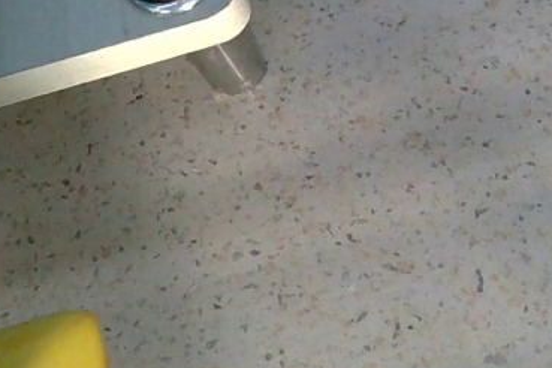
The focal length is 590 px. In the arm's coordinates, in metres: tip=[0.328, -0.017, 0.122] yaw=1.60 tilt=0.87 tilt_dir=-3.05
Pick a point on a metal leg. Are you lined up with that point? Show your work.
Metal leg: pixel (232, 66)
Spot straight below the gripper: (400, 359)
Gap right in the image: about -0.060 m
Gap up in the image: about 0.103 m
Image right, in the arm's axes = (cos(yaw), sin(yaw)) = (cos(1.60), sin(1.60)) = (-0.029, 1.000)
Image up, in the arm's axes = (-sin(yaw), cos(yaw)) = (-1.000, -0.029)
Move = gap right * image right + gap up * image up = -0.060 * (-0.029, 1.000) + 0.103 * (-1.000, -0.029) = (-0.101, -0.063) m
New position = tip + move = (0.328, -0.017) + (-0.101, -0.063) = (0.227, -0.080) m
Length of the move = sqrt((-0.101)^2 + (-0.063)^2) = 0.119 m
Lined up (within 0.02 m)? 0.119 >= 0.02, so no
